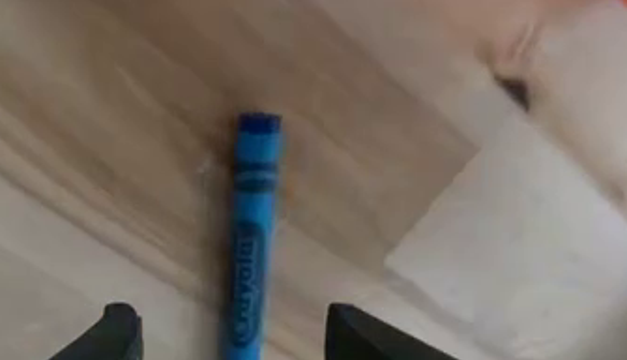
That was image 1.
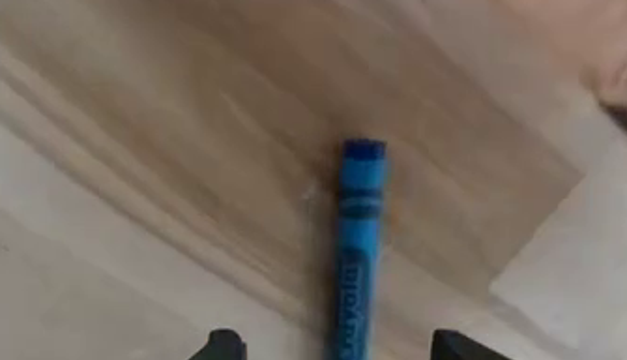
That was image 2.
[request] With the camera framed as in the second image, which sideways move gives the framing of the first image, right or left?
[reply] Right
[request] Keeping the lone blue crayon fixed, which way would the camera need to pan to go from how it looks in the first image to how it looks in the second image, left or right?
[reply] Left
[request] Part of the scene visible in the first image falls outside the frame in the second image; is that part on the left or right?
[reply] Right
